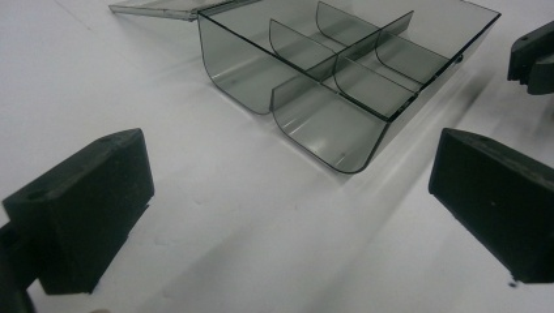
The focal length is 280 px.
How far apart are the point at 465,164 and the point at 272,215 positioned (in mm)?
83

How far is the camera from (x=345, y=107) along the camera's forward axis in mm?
122

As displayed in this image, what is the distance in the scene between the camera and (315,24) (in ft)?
0.807

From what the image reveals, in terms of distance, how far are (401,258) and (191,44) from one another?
0.202 metres

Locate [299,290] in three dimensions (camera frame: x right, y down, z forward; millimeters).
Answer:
(9, 52, 111)

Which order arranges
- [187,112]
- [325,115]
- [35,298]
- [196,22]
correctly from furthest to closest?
[196,22], [187,112], [325,115], [35,298]

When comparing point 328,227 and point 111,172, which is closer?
point 111,172

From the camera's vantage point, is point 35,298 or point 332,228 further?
point 332,228

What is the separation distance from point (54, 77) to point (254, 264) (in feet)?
0.561

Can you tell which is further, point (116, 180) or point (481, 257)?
point (481, 257)

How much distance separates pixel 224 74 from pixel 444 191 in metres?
0.140

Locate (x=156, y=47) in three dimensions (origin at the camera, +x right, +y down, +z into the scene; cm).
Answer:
(-9.0, -8.2, 21.0)

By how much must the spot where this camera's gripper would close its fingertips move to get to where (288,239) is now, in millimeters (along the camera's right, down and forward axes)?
(0, 41, 16)

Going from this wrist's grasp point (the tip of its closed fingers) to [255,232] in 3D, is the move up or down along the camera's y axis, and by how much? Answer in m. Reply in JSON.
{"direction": "down", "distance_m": 0.038}

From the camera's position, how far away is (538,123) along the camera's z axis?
0.671 ft

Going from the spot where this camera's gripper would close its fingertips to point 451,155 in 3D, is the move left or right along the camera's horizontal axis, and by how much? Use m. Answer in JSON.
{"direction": "right", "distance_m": 0.040}

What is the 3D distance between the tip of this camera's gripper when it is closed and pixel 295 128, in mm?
56

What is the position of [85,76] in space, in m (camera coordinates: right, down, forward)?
(-0.123, -0.052, 0.180)

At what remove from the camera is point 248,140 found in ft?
0.525

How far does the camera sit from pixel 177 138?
0.155 meters

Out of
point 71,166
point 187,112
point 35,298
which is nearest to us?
point 71,166

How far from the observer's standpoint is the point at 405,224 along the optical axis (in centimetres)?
13.6

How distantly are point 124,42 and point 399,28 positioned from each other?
0.736ft

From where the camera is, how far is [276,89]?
0.477 ft

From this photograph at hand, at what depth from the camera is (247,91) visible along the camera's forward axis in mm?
168

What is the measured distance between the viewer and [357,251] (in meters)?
0.124

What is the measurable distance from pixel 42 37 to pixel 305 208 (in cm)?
22.3
